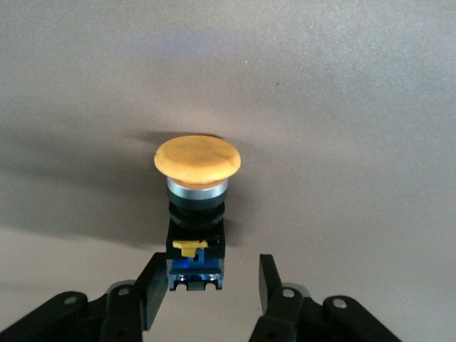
The lateral shift required before the jaws line up with the button at pixel [197, 158] is 0.4 centimeters left.
